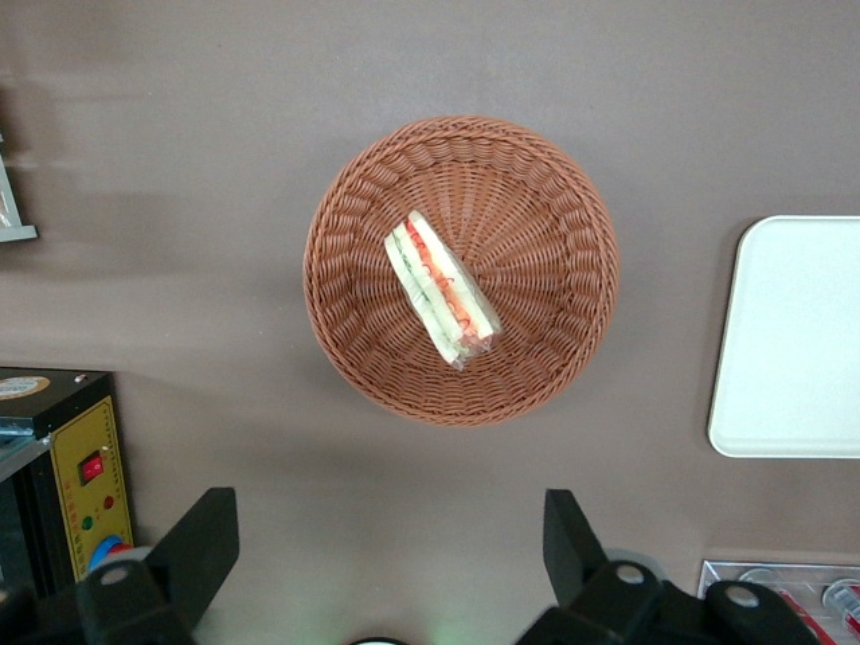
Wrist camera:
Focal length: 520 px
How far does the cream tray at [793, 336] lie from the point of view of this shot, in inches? 21.6 inches
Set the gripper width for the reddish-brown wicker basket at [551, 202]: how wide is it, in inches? 11.5 inches
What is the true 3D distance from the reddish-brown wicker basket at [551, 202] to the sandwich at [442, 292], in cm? 14.7 centimetres
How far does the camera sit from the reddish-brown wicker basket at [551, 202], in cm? 50.1 centimetres
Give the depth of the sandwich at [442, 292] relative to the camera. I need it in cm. 45.1 centimetres
